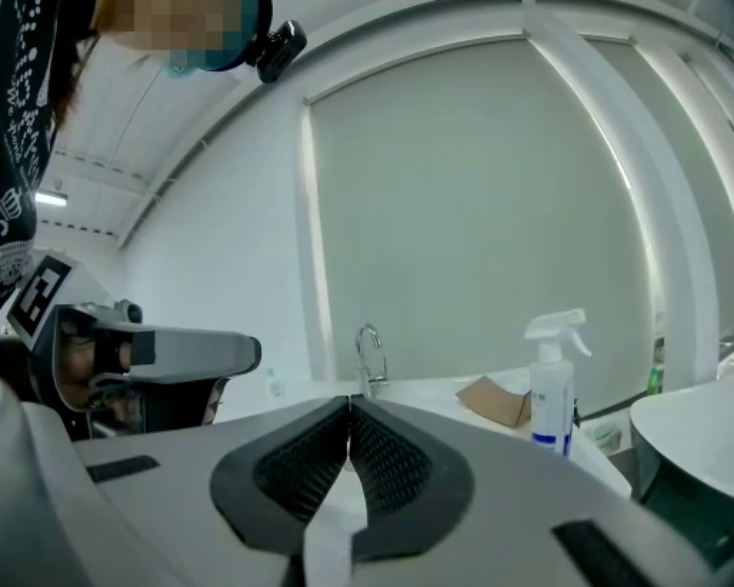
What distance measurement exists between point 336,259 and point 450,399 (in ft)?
2.529

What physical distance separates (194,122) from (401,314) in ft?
7.624

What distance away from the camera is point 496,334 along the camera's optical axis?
2.553 feet

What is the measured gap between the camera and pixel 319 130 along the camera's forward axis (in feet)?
3.743

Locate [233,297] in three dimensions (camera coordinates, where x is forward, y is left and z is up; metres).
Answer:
(1.052, 0.733, -0.026)

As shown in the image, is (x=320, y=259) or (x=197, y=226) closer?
(x=320, y=259)

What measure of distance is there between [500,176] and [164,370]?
1137 millimetres

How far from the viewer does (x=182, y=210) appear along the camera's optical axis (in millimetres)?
1450

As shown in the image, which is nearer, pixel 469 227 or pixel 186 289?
pixel 469 227

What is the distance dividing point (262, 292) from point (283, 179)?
59.7 cm

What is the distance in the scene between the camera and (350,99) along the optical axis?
1.082 metres

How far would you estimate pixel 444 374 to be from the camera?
2.732 feet

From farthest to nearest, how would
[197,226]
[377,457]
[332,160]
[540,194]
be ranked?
[197,226], [332,160], [540,194], [377,457]

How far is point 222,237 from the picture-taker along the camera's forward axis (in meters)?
1.139

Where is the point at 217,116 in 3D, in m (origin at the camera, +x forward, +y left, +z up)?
(1.207, 1.196, 1.459)

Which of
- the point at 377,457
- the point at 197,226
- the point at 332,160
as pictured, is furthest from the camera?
the point at 197,226

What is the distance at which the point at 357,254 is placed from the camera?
99.5 centimetres

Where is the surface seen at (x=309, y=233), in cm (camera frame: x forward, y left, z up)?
(101.6, 28.6, 29.9)

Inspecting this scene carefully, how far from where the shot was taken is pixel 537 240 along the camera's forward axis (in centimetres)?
73.8

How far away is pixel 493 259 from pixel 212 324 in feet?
5.017

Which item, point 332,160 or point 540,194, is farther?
point 332,160

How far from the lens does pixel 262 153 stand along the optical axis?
3.532ft

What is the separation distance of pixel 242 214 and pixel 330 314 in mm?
784
